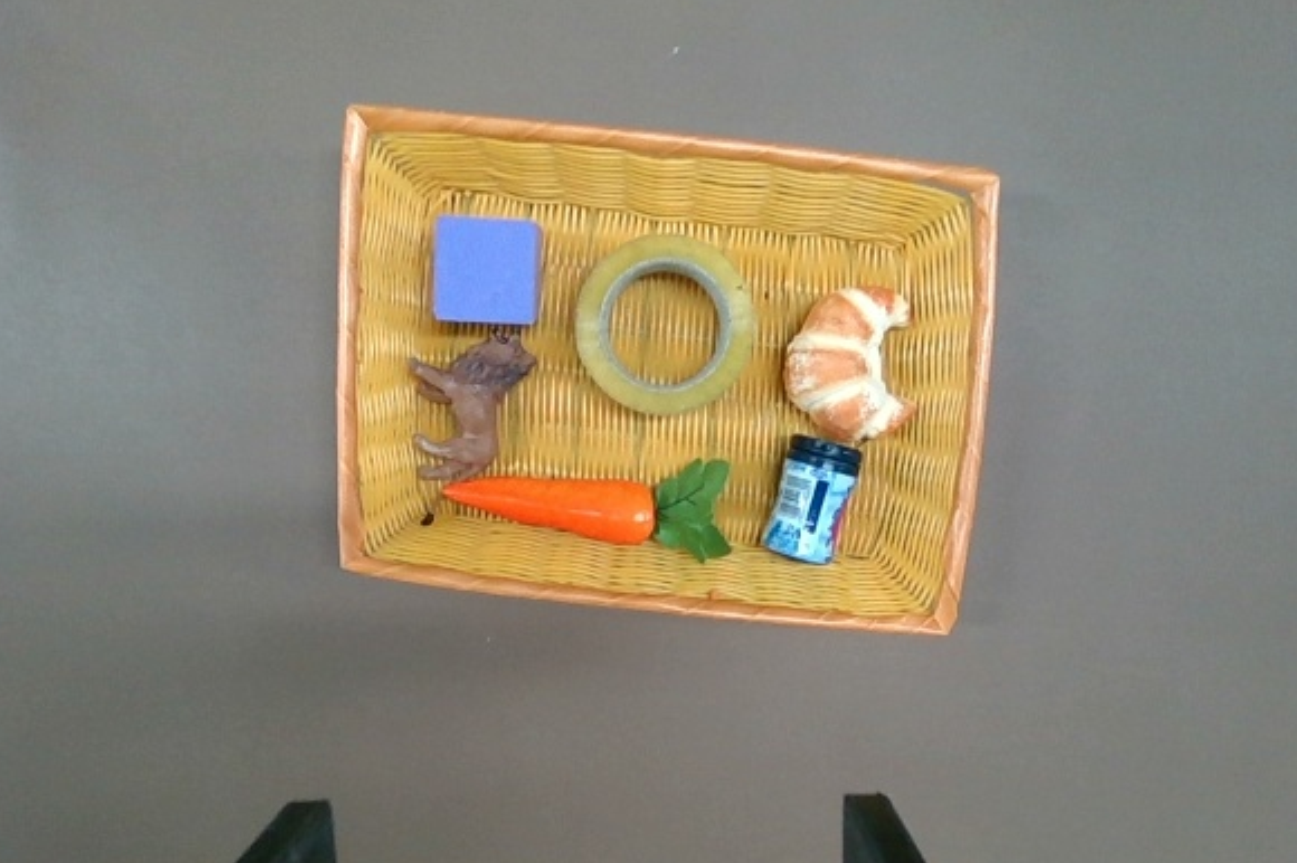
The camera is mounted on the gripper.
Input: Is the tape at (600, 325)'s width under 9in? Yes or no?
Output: yes
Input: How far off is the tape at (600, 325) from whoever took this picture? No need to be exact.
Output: 54cm
